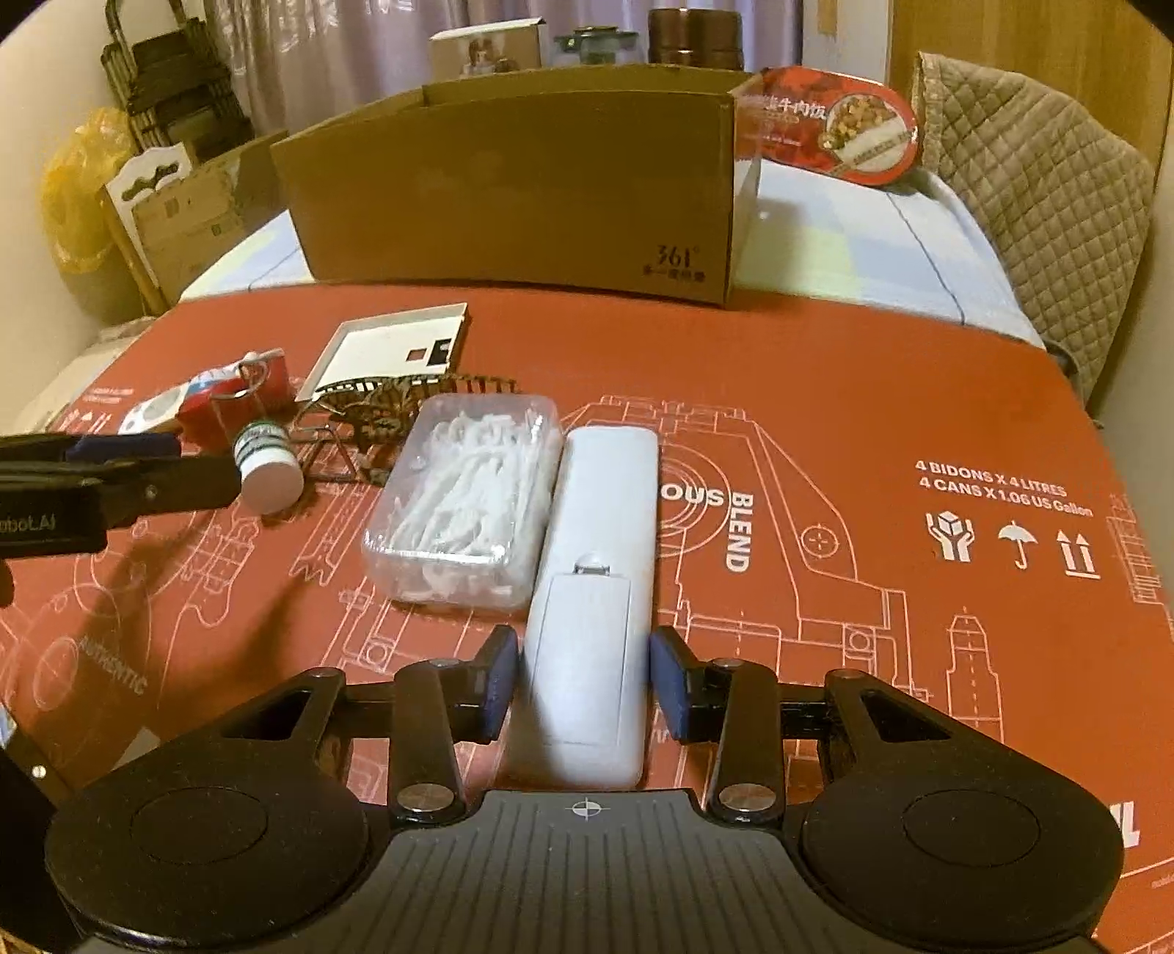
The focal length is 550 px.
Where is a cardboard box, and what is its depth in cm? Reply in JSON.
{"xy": [588, 177], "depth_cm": 26.4}
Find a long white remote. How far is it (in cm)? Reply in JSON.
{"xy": [580, 704], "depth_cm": 12.5}
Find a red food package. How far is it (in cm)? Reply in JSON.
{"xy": [833, 124], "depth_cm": 45.1}
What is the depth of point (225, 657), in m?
0.176
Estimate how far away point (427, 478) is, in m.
0.199
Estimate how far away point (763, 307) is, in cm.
30.5
